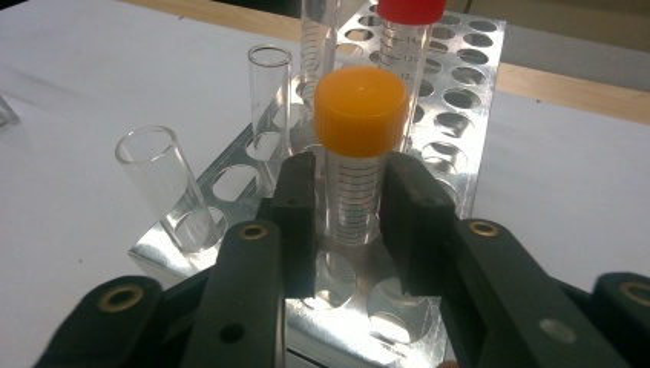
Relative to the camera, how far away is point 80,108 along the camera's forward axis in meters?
0.28

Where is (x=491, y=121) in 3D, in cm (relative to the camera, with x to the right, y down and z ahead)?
(13.9, -5.2, 27.7)

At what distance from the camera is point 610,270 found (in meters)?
0.19

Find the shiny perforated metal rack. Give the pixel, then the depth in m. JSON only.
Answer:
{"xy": [462, 100], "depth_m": 0.165}

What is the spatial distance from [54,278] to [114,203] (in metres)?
0.05

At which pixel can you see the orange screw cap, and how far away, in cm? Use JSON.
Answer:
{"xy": [361, 114], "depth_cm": 6.2}

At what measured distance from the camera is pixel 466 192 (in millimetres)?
126

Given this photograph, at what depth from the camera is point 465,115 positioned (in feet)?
0.52

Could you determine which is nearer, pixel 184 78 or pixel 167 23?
pixel 184 78

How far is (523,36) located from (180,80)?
5.790ft

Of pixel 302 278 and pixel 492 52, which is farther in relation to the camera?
pixel 492 52

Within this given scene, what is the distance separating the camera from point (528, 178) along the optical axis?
0.23 m

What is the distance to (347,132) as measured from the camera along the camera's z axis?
0.07m

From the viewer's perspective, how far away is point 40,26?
37.6cm

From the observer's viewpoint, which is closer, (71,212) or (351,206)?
(351,206)

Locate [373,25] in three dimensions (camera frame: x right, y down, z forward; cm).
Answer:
(3.3, -10.8, 22.7)

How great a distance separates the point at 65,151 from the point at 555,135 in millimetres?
378

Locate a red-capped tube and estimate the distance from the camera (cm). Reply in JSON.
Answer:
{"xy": [410, 31], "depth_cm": 10.6}

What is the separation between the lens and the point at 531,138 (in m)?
0.26

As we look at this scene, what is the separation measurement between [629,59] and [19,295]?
2.12 meters
